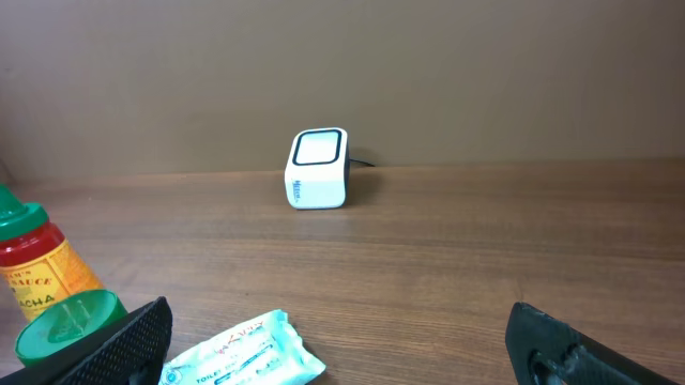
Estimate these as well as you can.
(1) which way to nudge the arm for the green-lidded jar near 91,309, left or right
Solution: Left
(2) State whether the white barcode scanner appears left or right of the gripper.
Solution: Left
(3) gap between jaw tips and the sauce bottle, in centimetres?
Solution: Approx. 30.2 centimeters
(4) Robot, how far are your fingertips from the teal wipes packet, in centimetres?
Solution: Approx. 20.9 centimeters
